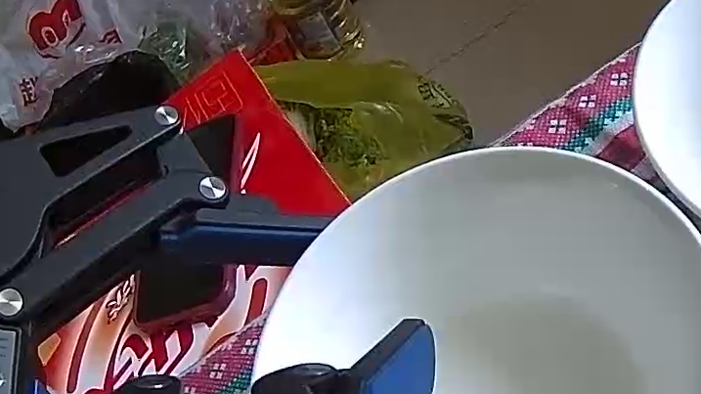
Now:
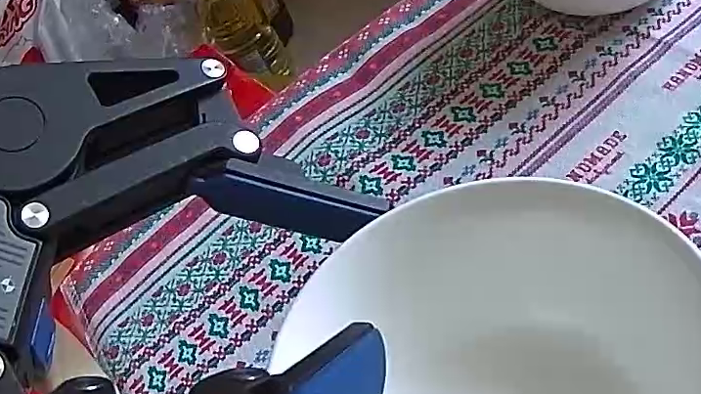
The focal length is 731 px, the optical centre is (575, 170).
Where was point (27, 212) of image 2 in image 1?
moved
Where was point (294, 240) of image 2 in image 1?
out of view
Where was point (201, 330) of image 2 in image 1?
out of view
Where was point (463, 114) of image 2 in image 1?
out of view
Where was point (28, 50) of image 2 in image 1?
out of view
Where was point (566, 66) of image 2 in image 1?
out of view
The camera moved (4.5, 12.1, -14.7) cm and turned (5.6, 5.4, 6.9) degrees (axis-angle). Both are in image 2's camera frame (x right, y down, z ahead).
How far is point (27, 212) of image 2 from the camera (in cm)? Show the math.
Match in image 1: it moved, so can't triangulate
Depth ≈ 13.5 cm
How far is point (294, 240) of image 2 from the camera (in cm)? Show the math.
Match in image 1: out of view, so can't triangulate
Depth ≈ 29.5 cm
